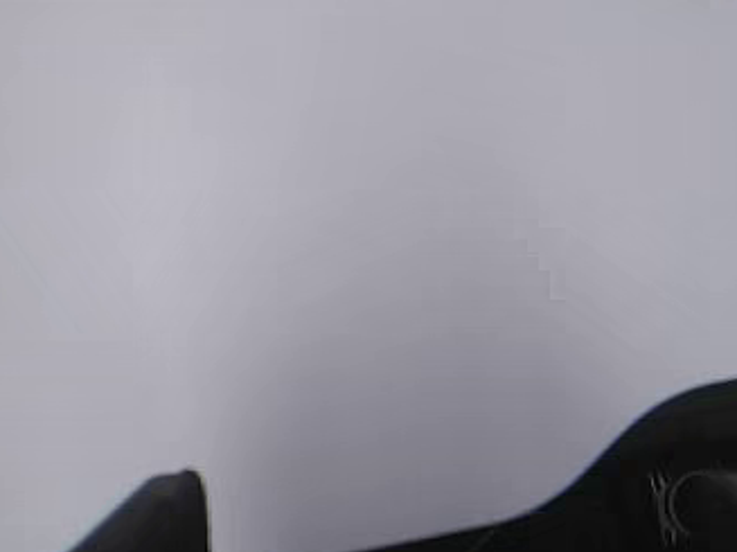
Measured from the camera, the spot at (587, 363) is 28.6 centimeters away.
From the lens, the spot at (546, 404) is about 28.5 centimeters away.
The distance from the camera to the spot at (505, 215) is 29.0 centimeters.
